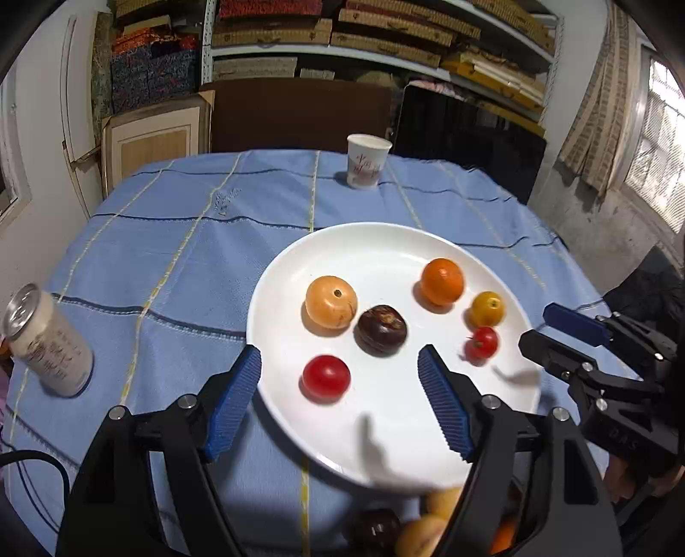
Question: Tell me the distance between the camera and the white plate at pixel x=385, y=437. Report lengths in metres. Reply in plain English.
Answer: The white plate at pixel x=385, y=437 is at a depth of 0.157 metres.

Question: How far does the camera sit from the worktop at pixel x=171, y=257 in metres? Reply in plain English.
Answer: The camera is separated from the worktop at pixel x=171, y=257 by 0.256 metres.

Question: How far into the scene is the surface at x=393, y=161, counting from the camera in metres? Reply in plain English.
Answer: The scene depth at the surface at x=393, y=161 is 0.538 metres.

Question: Please report the distance between the lens and the surface at x=234, y=228. Report lengths in metres. Reply in plain English.
Answer: The surface at x=234, y=228 has a depth from the camera of 0.303 metres.

